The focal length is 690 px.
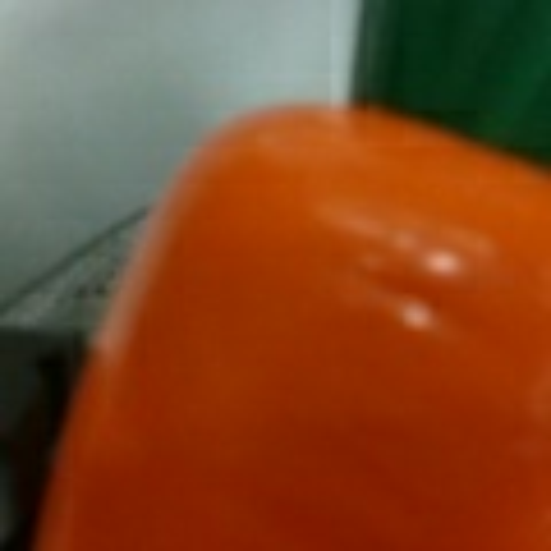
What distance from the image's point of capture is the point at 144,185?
0.222 meters

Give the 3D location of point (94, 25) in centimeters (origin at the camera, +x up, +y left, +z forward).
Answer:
(7.8, 5.8, 20.2)

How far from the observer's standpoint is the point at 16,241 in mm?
232

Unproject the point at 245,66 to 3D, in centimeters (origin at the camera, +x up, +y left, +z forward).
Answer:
(6.8, 1.5, 20.7)

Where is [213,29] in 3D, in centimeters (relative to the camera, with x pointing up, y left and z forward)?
(7.7, 2.4, 20.3)

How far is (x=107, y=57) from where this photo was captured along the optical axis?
0.206 m

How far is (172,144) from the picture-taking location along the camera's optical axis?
216mm

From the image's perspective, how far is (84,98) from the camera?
0.211 meters

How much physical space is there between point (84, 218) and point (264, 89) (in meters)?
0.071

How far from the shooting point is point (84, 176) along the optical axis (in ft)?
0.724

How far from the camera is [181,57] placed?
20.6 cm

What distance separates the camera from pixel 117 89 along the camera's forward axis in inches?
8.25

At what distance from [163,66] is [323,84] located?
4.8cm

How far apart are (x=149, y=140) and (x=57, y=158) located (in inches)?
1.16

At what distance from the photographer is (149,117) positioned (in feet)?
0.698

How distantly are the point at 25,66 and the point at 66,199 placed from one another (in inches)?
1.60

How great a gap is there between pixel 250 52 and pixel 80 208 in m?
0.074

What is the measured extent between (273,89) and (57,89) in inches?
2.53
